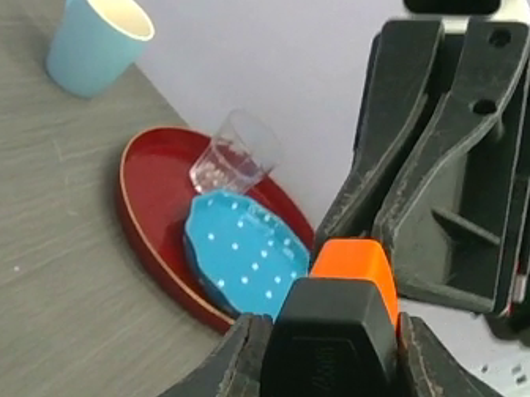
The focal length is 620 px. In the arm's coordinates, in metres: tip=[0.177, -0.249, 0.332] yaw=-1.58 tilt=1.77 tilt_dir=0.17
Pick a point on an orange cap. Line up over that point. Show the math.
Orange cap: pixel (346, 257)
Spot straight below the gripper: (331, 327)
Error right in the picture ≈ -0.011 m, ignoring height (the point only appears right of the landing spot because of the viewpoint)
Error up in the picture ≈ -0.001 m
Picture right, in the arm's axes = (cos(yaw), sin(yaw)) = (cos(-1.58), sin(-1.58)) = (-0.009, -1.000)
Picture up, in the arm's axes = (-sin(yaw), cos(yaw)) = (1.000, -0.009)
Move = error right × picture right + error up × picture up = -0.011 × (-0.009, -1.000) + (-0.001) × (1.000, -0.009) = (-0.001, 0.011) m
New position = tip + move = (0.177, -0.249) + (-0.001, 0.011) = (0.176, -0.238) m
Distance to move = √((-0.001)² + 0.011²) = 0.011 m
Lined up before moving (within 0.02 m)? 0.011 < 0.02, so yes
